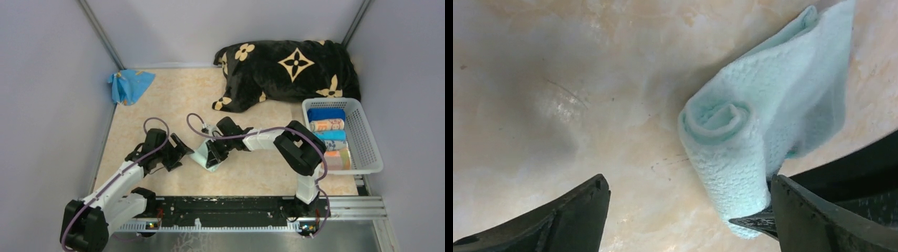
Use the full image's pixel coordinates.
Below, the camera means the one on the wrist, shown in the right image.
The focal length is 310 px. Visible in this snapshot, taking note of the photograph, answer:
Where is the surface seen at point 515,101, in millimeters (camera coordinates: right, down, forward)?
(-66, -10, 131)

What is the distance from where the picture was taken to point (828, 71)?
0.762 ft

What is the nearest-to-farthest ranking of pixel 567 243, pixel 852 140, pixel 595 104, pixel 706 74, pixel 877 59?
1. pixel 567 243
2. pixel 595 104
3. pixel 706 74
4. pixel 877 59
5. pixel 852 140

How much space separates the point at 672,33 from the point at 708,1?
0.025 meters

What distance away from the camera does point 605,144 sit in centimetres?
16.7

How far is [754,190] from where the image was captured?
0.185 m

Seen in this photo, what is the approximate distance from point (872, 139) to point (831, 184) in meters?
0.289

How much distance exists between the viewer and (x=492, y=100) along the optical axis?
0.126m

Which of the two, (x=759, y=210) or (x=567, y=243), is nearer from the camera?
(x=567, y=243)

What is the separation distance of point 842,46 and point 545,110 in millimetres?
206

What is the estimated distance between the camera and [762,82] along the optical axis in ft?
0.643

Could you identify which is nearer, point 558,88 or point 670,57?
point 558,88

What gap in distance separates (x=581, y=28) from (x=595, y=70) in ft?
0.064

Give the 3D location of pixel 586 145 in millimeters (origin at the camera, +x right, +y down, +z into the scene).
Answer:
(-46, 10, 160)

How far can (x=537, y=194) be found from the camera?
0.516 ft

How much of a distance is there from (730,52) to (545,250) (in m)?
0.147

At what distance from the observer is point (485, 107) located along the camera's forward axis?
0.412 ft

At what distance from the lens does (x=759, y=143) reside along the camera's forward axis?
0.168 m

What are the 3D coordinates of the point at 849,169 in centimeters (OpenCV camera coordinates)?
(10.9, 2.7, 18.6)

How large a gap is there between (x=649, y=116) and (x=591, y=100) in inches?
1.41

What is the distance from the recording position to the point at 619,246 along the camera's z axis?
0.699ft

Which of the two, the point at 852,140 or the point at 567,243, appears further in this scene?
the point at 852,140

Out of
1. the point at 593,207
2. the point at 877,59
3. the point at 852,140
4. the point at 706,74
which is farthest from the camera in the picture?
the point at 852,140
